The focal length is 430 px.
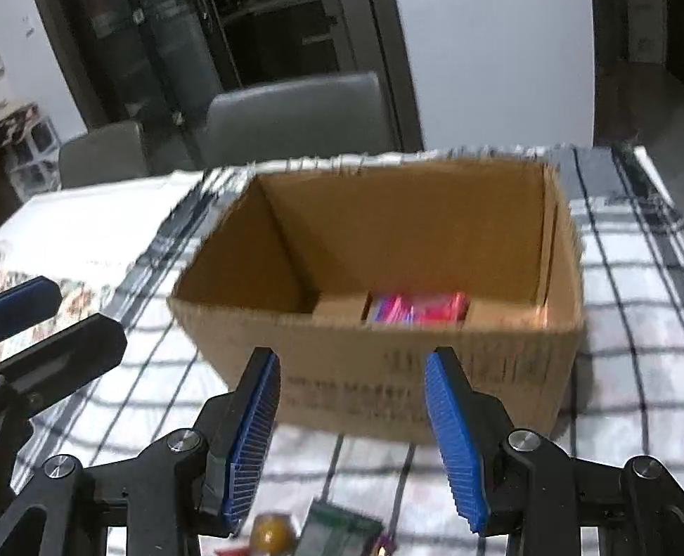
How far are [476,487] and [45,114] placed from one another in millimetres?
2488

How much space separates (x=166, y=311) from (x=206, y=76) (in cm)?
142.4

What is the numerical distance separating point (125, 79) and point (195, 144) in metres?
0.476

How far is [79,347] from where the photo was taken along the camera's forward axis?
0.112m

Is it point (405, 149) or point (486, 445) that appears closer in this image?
point (486, 445)

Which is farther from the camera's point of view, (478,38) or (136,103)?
(136,103)

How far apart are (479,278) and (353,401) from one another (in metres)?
0.158

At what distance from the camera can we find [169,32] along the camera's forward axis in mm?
1452

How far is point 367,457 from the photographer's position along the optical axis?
30.5cm

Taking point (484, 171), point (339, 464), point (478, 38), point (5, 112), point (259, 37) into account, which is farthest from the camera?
point (259, 37)

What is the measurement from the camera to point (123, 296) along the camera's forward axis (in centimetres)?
53.2

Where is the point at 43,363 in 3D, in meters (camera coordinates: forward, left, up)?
(0.104, 0.087, -0.027)

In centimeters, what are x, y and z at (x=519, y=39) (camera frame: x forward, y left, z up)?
(106.4, -52.6, 69.9)

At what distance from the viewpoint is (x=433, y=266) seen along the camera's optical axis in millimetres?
357

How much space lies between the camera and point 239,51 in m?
3.043

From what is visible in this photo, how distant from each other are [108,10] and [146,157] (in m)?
1.220

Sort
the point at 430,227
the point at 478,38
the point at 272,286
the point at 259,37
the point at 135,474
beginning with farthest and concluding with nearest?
the point at 259,37 → the point at 478,38 → the point at 272,286 → the point at 430,227 → the point at 135,474

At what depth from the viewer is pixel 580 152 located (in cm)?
52.0

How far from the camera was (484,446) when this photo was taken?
80mm

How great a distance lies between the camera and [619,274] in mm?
359

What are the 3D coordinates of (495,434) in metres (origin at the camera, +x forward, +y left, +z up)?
(0.084, -0.032, -0.034)

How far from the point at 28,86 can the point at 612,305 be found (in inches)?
99.06
